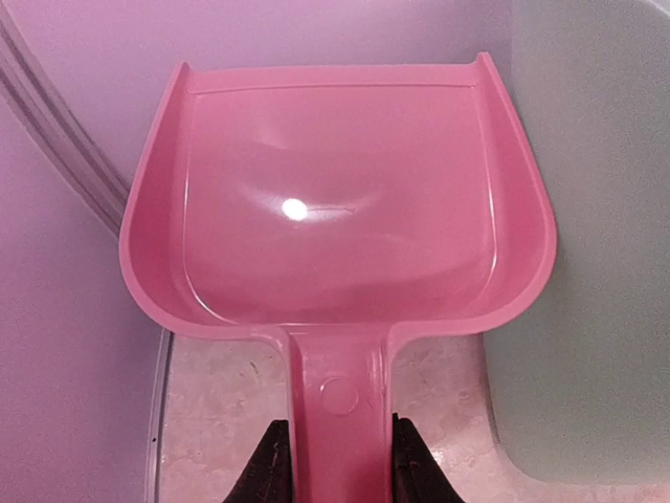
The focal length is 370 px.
The distance between the lens and the spot at <45, 387> is 21.3 cm.
The spot at <248, 436> and the spot at <107, 425> sit about 13.8 cm from each other.
Out of the spot at <161, 389> and the spot at <107, 425>, closest to the camera is the spot at <107, 425>.
The depth of the spot at <476, 375> is 26.0 cm.
The distance separating the spot at <45, 387> and the spot at <161, 389> is roughly 12.5 cm.
The spot at <472, 286> is at a depth of 12.1 cm.
Measured from the camera, the spot at <248, 436> is 26.9 cm away.
